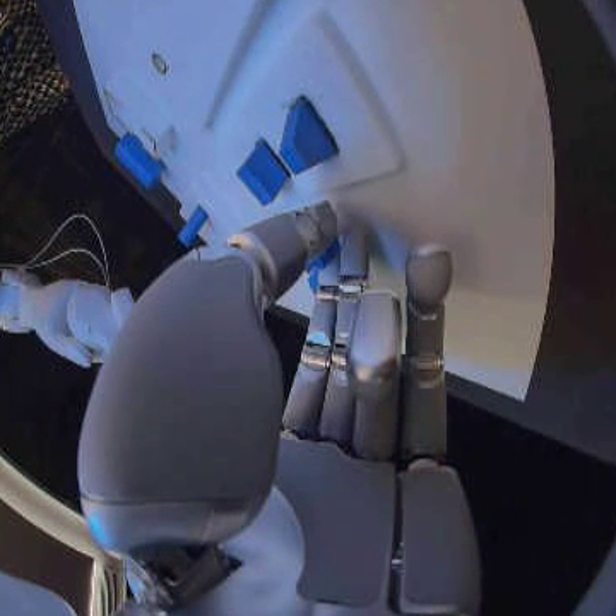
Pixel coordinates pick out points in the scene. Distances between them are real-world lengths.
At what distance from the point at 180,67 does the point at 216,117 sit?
0.107 ft

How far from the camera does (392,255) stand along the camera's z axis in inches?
5.01

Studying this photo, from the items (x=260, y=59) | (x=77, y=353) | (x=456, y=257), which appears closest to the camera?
(x=260, y=59)

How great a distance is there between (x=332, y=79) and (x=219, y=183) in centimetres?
14.9

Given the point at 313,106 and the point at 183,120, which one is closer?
the point at 313,106

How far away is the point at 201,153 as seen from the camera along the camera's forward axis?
158mm

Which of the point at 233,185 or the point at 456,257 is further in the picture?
the point at 233,185

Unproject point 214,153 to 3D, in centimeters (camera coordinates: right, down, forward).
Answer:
(-6.6, -9.3, 14.7)

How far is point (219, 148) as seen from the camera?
13.8 centimetres

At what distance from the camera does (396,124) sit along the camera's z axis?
0.227ft

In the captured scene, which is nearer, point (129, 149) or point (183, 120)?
point (183, 120)

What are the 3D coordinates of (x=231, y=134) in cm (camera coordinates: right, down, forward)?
(-4.3, -8.4, 11.9)

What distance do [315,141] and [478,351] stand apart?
0.482 feet

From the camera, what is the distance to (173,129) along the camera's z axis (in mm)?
150

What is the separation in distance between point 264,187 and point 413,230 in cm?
7.5

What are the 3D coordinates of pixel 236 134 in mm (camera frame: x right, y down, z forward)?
(-39, -81, 116)

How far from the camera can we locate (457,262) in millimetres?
100

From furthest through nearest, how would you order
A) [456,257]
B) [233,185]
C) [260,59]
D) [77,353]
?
1. [77,353]
2. [233,185]
3. [456,257]
4. [260,59]

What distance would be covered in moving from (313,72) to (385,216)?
6.3 cm

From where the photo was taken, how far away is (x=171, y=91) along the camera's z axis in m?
0.110

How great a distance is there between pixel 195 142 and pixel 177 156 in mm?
63

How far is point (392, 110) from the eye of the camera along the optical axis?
6.6 centimetres

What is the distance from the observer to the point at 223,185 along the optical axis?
18.3cm
